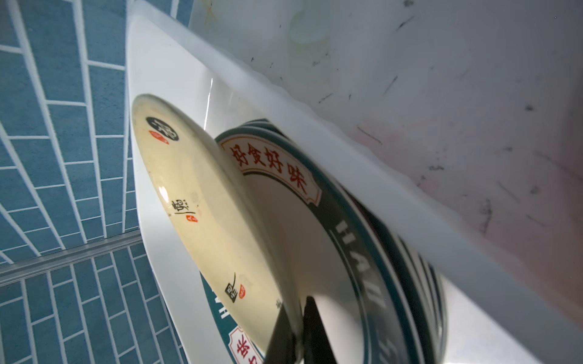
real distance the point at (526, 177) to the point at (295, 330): 4.1 inches
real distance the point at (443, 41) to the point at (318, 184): 3.2 inches
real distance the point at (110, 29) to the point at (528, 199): 14.6 inches
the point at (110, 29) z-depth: 8.9 inches
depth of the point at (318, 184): 3.2 inches
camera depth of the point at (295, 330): 2.8 inches
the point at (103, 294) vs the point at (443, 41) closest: The point at (443, 41)
